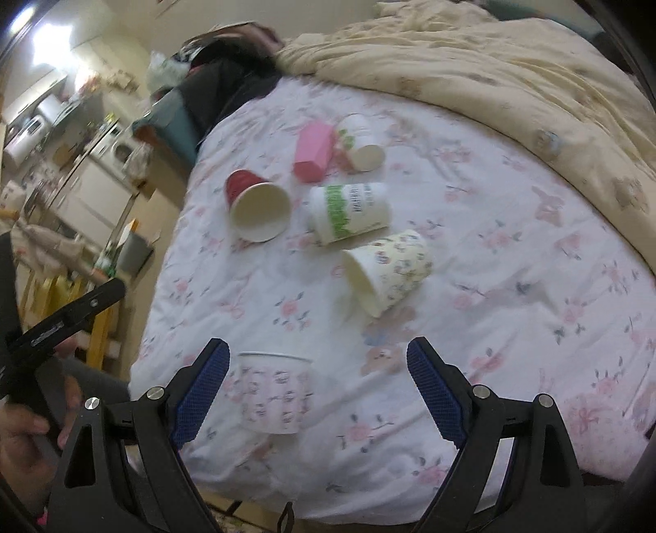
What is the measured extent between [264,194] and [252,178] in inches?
1.64

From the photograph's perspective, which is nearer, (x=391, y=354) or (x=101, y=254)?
(x=391, y=354)

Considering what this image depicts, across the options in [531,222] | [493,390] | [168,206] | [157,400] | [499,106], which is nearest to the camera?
[157,400]

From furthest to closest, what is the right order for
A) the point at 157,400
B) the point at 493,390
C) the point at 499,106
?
the point at 499,106 → the point at 493,390 → the point at 157,400

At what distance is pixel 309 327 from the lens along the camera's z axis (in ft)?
0.898

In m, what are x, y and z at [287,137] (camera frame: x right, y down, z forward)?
(-0.063, -0.284, 0.476)

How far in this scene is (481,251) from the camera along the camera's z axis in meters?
0.234

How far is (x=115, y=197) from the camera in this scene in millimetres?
1939

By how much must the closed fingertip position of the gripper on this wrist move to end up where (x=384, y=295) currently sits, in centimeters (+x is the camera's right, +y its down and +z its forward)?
(5.5, -1.7, 7.7)

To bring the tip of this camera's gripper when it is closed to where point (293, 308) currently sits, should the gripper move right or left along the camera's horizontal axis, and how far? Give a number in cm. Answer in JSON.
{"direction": "left", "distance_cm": 3.0}

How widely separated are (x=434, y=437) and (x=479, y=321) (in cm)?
11.7

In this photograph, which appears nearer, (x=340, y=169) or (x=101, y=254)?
(x=340, y=169)

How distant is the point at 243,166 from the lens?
47.2cm

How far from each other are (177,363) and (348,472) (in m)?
0.254

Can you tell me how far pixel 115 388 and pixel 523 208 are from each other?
627mm

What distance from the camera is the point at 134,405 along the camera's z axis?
2.37 inches

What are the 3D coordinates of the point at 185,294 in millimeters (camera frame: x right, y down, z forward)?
(-208, 34, 361)

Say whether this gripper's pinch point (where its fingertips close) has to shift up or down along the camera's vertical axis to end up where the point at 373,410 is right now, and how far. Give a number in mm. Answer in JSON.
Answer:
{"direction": "down", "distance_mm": 87}

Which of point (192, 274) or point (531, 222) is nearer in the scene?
point (531, 222)

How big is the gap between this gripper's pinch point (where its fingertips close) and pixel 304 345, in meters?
0.143

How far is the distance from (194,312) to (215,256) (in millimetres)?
95

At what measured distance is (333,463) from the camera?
18.0cm

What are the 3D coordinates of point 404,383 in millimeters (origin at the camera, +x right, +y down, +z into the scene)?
(78, 100, 205)

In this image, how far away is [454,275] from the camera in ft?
0.784

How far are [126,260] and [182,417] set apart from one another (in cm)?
170.3

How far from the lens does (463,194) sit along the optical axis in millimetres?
276

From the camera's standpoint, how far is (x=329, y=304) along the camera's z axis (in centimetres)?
27.9
